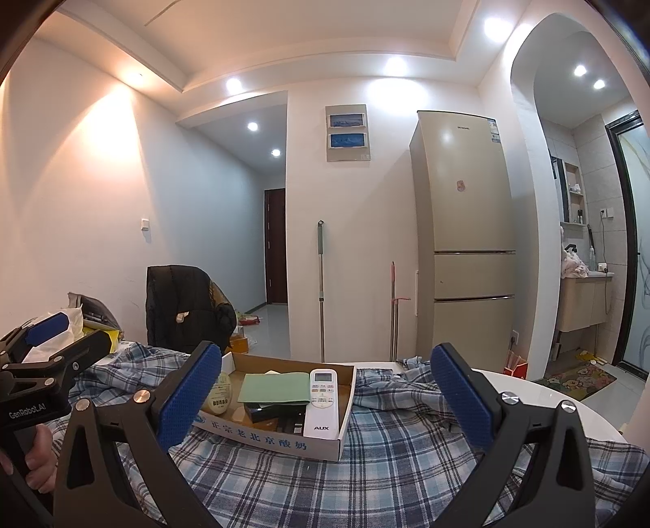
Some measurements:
**Question:** How far off is the cardboard box at pixel 325,445 from the point at 442,207? Round it.
**Answer:** Roughly 123 centimeters in a straight line.

**Question:** Determine whether the point at 265,77 is positioned farther from the camera than the point at 216,442. Answer yes or no.
**Answer:** yes

**Question:** Of the cardboard box at pixel 325,445 and the point at 306,300, which sits deeper in the scene?
**Answer:** The point at 306,300 is more distant.

**Question:** How far is the point at 367,265 from where the picture was taken? Round it.
**Answer:** The camera is 172 centimeters from the point at 367,265.

